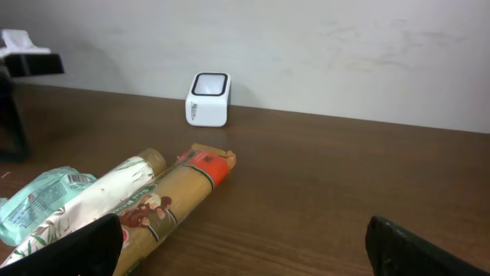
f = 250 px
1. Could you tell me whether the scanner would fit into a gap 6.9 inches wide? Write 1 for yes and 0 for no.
1
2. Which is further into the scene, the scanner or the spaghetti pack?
The scanner.
